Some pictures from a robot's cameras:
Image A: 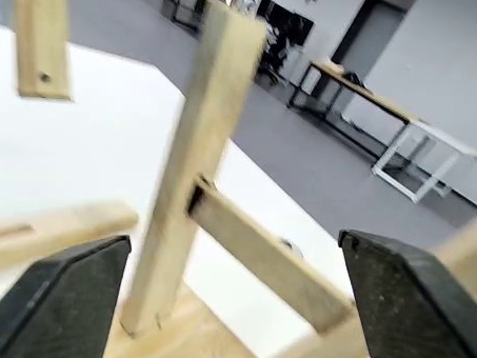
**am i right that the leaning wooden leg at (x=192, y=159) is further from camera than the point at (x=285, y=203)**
No

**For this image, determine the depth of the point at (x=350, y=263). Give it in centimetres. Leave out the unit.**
9.4

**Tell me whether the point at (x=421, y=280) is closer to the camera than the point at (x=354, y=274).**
Yes

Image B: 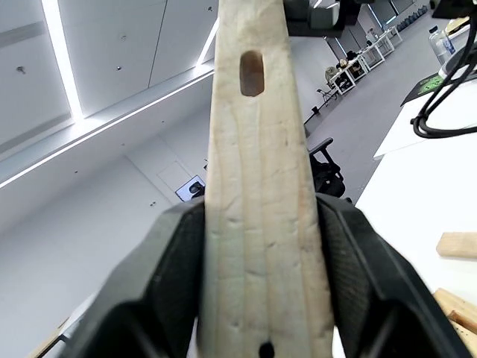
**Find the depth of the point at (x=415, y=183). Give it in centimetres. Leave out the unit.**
58.0

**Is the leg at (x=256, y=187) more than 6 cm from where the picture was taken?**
Yes

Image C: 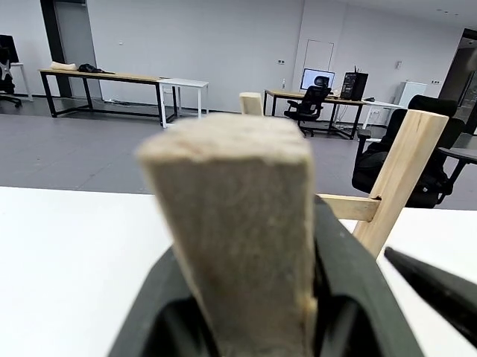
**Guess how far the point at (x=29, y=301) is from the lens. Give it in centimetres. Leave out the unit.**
25.1

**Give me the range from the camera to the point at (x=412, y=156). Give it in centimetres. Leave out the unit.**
20.3

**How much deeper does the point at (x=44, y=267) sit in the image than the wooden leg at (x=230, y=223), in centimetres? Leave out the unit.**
24.4

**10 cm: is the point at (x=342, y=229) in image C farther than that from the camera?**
No

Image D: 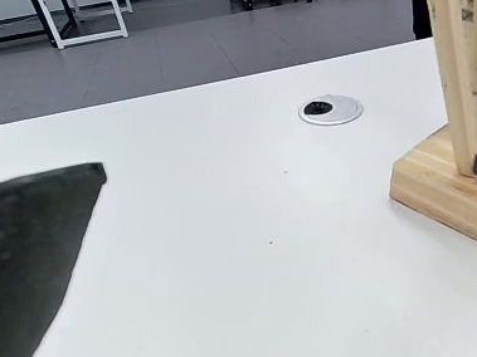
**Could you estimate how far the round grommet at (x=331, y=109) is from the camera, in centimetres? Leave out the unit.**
40.1

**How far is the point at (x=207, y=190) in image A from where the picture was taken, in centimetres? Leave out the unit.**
17.3

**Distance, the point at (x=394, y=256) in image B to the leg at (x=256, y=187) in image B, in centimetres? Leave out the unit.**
4.3

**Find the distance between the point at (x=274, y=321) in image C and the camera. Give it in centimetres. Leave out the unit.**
6.2

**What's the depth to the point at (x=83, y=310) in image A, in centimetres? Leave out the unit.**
7.3

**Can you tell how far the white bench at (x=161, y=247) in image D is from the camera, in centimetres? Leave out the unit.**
26.2

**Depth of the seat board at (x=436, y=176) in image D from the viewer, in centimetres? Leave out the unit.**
23.6

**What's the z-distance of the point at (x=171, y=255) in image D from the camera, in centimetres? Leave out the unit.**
25.4

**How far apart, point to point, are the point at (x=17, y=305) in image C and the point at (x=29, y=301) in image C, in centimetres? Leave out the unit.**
1.1

